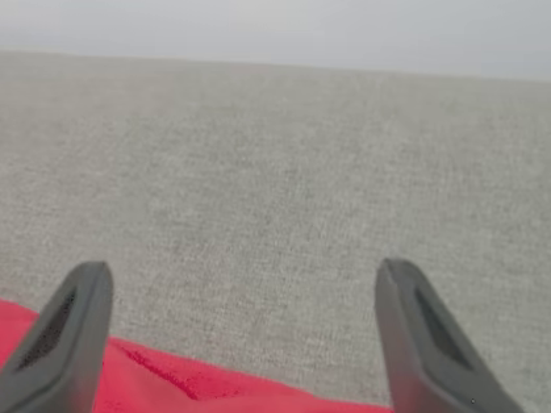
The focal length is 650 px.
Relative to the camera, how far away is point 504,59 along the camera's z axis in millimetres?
529

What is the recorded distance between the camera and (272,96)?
1.172ft

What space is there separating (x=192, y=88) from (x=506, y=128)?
0.17m

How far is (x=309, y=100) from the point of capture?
0.35 metres

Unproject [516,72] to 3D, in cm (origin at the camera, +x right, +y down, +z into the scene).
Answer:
(19.4, -10.8, 53.4)

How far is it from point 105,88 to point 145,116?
0.155 ft

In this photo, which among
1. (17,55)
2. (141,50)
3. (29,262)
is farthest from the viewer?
(141,50)

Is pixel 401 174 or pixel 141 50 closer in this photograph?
pixel 401 174

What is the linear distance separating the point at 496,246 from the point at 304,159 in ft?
0.30

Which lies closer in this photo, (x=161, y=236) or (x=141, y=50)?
(x=161, y=236)

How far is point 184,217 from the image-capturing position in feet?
0.91

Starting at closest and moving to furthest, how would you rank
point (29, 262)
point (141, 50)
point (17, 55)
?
1. point (29, 262)
2. point (17, 55)
3. point (141, 50)

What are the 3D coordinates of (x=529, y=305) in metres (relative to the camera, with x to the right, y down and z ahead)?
(0.088, 0.034, 0.235)

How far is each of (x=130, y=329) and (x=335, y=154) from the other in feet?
0.42

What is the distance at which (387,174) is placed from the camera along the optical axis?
0.959 ft

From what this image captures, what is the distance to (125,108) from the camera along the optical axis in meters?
0.35

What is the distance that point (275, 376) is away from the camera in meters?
0.22

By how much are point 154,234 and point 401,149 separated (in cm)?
12.1

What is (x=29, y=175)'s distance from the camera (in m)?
0.31

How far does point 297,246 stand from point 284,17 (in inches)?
13.10

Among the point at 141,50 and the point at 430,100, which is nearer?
the point at 430,100

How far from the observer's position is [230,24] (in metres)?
0.56

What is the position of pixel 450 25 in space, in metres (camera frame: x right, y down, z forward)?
(0.139, -0.143, 0.520)
